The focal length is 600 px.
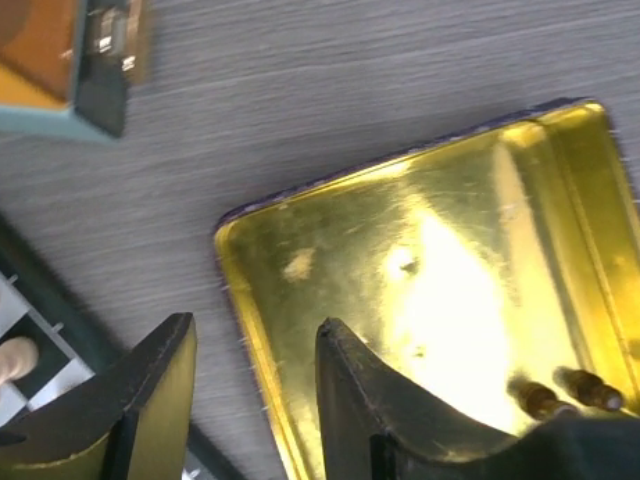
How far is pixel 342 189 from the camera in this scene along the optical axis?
0.296 meters

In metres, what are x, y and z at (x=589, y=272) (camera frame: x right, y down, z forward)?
(0.130, 0.016, 0.305)

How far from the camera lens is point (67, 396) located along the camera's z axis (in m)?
0.090

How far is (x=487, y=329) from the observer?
0.301 m

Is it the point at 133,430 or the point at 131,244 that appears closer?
the point at 133,430

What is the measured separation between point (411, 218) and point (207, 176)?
0.102m

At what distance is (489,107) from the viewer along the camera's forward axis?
30.4cm

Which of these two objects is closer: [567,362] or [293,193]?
[293,193]

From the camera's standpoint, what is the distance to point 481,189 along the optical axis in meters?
0.301

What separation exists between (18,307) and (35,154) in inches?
3.02

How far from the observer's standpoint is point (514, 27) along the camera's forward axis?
305 millimetres

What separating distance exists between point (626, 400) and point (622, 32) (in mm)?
179

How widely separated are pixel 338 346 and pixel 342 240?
0.180 meters

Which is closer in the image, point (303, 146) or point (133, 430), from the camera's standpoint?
point (133, 430)

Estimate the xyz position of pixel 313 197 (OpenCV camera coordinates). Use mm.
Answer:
(-4, -20, 294)

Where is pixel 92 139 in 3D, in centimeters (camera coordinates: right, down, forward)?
(-11.0, -4.9, 28.3)

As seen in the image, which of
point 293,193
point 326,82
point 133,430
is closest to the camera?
point 133,430

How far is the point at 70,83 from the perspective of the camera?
0.212 m

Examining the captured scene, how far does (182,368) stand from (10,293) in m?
0.193

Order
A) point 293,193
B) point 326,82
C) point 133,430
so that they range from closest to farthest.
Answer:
point 133,430 < point 293,193 < point 326,82

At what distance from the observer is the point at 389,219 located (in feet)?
0.977

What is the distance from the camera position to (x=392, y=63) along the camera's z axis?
0.301 m

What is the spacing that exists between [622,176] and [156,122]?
20.9 cm
